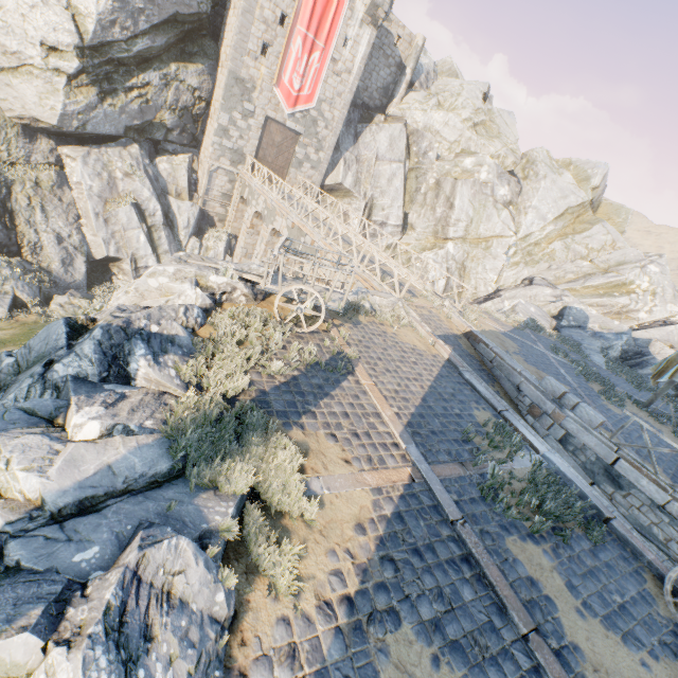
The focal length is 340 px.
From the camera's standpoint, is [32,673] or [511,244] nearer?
[32,673]

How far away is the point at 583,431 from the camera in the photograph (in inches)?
415

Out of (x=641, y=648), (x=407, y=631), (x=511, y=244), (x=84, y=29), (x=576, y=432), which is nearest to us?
(x=407, y=631)

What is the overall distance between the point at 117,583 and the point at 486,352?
1344 cm

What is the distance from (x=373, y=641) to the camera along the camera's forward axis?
136 inches

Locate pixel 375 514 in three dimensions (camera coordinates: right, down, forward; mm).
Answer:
(513, 2461, 4758)

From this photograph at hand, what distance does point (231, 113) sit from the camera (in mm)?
22266

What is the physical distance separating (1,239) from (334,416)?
20.9 metres

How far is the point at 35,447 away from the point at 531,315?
956 inches

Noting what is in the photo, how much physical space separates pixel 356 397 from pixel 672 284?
30158 millimetres

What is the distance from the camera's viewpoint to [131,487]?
354 centimetres

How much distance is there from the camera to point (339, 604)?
362cm

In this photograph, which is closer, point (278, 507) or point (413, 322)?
point (278, 507)

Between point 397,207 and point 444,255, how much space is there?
6.19m

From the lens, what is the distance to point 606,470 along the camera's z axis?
10.2 meters

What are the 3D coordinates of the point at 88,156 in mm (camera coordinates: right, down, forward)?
(-14262, -10402, 19297)

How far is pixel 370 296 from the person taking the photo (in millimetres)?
11758

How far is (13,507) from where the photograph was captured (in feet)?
9.94

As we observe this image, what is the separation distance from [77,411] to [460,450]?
6.38 meters

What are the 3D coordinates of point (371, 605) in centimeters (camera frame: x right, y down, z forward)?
(36, 294, 374)

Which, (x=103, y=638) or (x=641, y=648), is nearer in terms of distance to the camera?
(x=103, y=638)

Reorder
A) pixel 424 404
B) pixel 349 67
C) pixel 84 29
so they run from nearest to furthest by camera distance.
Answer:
1. pixel 424 404
2. pixel 84 29
3. pixel 349 67

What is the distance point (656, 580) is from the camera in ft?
19.8
